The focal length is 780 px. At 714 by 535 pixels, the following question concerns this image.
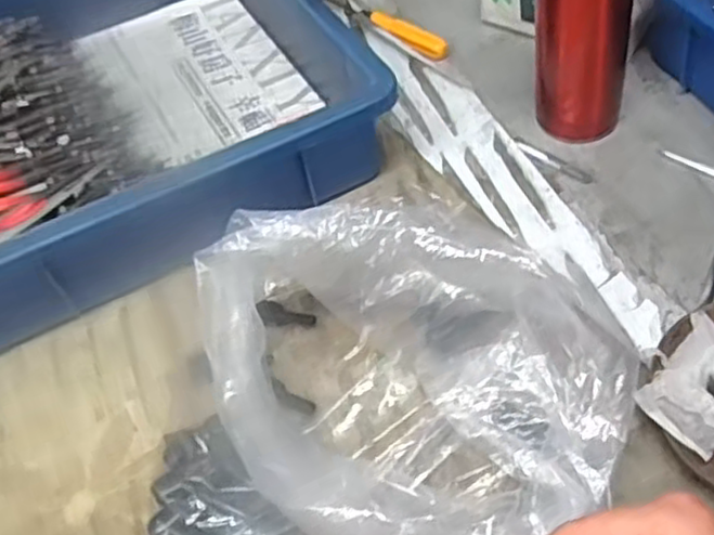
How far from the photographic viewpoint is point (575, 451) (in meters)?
0.343

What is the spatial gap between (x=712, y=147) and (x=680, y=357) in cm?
18.7

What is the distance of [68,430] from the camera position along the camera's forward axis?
434 millimetres

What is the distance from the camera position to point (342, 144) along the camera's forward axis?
1.643 feet

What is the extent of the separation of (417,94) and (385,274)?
8.47 inches

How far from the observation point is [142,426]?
1.408ft

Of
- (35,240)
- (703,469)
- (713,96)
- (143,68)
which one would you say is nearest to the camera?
(703,469)

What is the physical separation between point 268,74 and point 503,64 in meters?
0.176

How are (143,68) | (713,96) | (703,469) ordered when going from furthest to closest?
(143,68), (713,96), (703,469)

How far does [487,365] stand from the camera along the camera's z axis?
0.397 meters

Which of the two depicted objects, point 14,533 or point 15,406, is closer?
point 14,533

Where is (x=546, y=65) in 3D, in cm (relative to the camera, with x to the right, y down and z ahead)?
(12.4, -13.2, 49.5)

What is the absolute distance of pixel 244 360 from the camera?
0.360 m

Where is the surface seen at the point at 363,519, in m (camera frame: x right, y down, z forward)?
(0.003, 0.101, 0.315)

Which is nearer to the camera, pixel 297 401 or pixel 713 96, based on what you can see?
pixel 297 401

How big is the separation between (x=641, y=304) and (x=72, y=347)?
32.3cm

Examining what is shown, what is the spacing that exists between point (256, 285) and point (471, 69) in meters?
0.288

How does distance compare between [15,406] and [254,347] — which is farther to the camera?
[15,406]

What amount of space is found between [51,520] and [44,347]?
0.109 meters

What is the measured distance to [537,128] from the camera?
0.530 metres

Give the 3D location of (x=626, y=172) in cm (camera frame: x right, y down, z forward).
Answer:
(17.8, -6.3, 49.3)

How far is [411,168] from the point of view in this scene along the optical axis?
520mm

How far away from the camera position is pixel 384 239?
368mm
